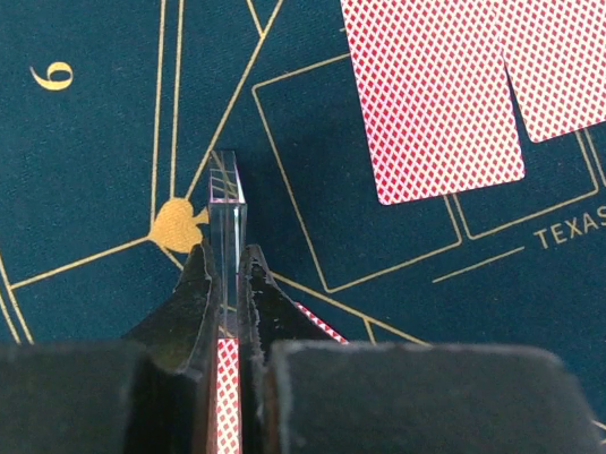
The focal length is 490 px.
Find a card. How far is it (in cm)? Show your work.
Location: (426, 54)
Edge pixels: (360, 100), (505, 72)
Size in pixels = sqrt((505 - 360)^2 + (100 - 72)^2) = 148 px
Physical size ≈ 6.2 cm
Depth = focal length * physical size / size in pixels = 490 * 6.2 / 148 = 20.5 cm
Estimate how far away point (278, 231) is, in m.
0.197
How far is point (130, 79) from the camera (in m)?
0.196
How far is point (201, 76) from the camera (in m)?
0.197
